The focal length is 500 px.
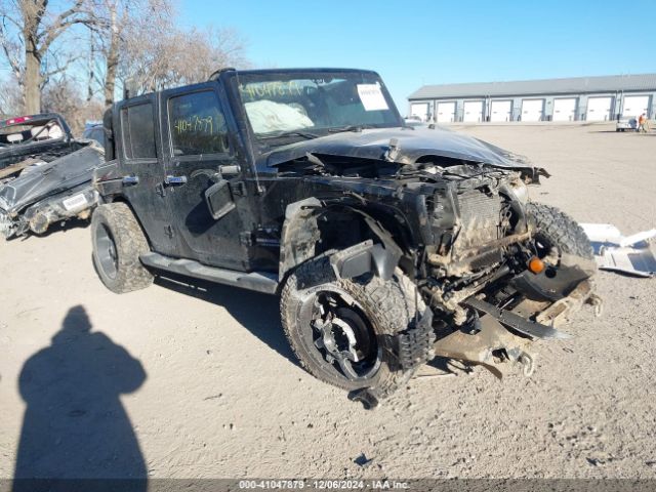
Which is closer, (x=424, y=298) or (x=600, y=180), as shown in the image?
(x=424, y=298)

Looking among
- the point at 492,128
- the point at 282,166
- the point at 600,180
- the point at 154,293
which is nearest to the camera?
the point at 282,166

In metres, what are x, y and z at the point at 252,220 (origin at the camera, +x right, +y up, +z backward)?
(-0.55, 0.18, -3.70)

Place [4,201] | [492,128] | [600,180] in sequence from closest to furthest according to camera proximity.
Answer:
[4,201], [600,180], [492,128]

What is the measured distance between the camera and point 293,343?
3369 millimetres

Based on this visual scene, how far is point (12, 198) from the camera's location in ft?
25.8

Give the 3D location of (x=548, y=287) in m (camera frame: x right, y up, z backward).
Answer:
(1.43, -0.27, -3.25)

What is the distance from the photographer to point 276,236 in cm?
357

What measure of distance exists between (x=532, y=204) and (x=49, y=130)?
9.37 m

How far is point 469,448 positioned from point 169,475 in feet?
5.18

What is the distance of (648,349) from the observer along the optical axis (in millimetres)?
3527

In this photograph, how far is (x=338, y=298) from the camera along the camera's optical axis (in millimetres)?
3174

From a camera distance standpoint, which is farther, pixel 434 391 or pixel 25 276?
pixel 25 276

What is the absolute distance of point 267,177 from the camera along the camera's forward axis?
3488mm

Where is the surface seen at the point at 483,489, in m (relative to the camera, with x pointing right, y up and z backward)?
(0.73, -1.15, -2.37)

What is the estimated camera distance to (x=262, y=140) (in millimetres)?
3707

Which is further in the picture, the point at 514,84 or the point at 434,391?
the point at 514,84

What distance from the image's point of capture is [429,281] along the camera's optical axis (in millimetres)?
3029

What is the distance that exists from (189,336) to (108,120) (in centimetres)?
266

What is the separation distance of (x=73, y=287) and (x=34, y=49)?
44.4 ft

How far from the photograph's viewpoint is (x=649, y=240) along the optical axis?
234 inches

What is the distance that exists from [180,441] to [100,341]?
1.82 m

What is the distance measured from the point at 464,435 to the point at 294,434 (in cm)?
96
